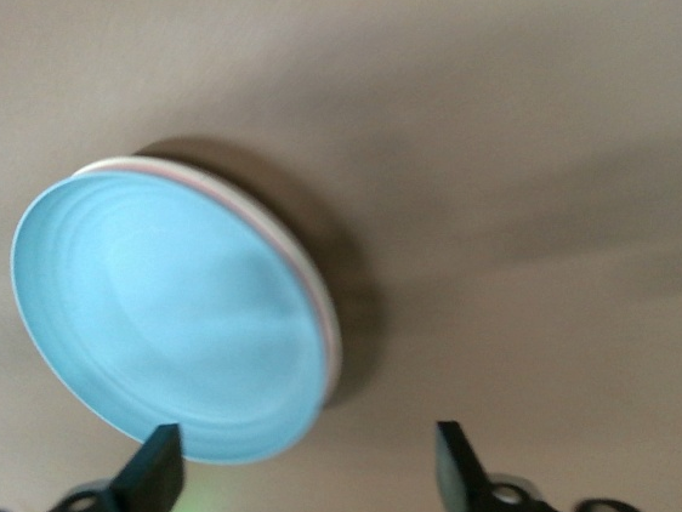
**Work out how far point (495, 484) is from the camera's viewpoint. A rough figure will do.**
111 mm

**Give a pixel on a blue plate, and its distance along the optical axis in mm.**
(170, 319), 289 mm

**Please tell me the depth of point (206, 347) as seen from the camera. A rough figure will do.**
291 mm

